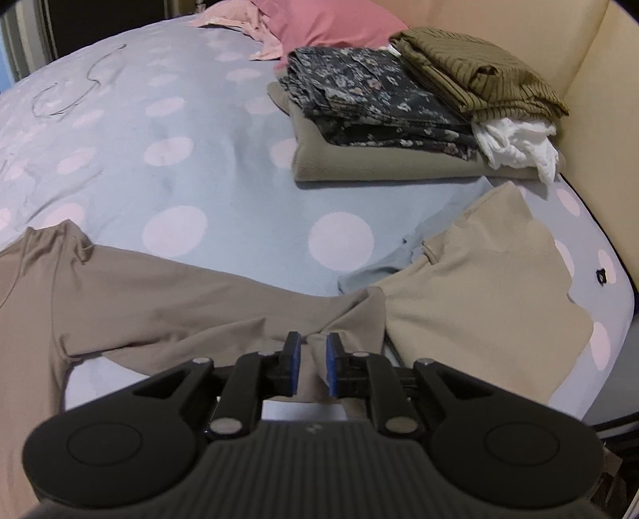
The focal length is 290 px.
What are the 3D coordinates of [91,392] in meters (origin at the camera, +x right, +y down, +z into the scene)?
(-0.200, 0.111, 0.196)

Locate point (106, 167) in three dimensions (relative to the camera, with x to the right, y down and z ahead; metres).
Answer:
(-0.302, -0.147, 0.342)

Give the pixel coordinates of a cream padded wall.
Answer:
[599,100]

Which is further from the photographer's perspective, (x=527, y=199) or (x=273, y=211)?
(x=527, y=199)

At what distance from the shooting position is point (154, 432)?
4.9 cm

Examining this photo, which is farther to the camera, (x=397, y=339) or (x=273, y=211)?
(x=273, y=211)

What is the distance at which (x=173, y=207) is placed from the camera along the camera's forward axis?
0.314 m

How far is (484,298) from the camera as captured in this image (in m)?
0.222

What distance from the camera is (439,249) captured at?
0.246 metres

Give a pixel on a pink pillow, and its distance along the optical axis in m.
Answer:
(331, 24), 0.489 m

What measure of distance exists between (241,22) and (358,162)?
85.3 centimetres

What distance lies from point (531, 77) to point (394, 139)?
12.19 inches

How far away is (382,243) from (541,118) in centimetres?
40.2

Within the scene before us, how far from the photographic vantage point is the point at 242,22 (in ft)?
2.407

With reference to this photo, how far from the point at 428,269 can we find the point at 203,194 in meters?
0.257

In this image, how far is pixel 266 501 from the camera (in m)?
0.036

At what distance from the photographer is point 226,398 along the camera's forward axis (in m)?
0.067

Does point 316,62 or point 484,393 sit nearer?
point 484,393

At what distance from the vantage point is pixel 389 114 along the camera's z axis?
0.324m
